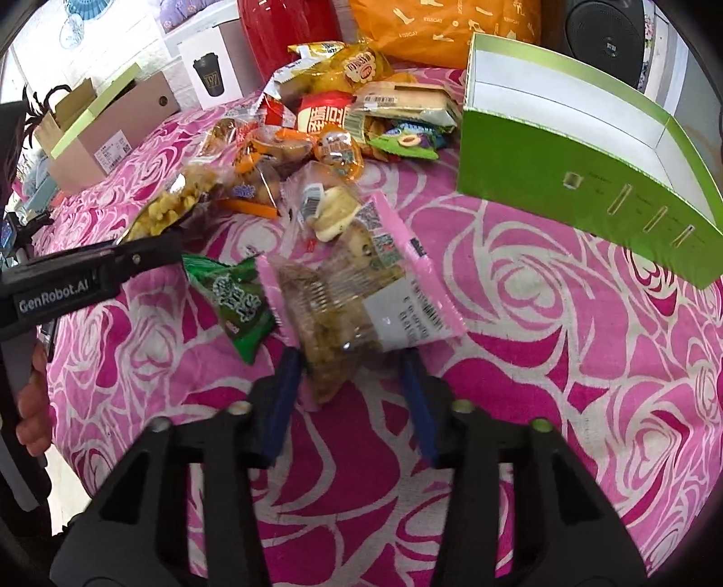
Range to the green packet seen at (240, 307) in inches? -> Approximately 4.9 in
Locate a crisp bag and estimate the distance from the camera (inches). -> (167, 212), 5.3 in
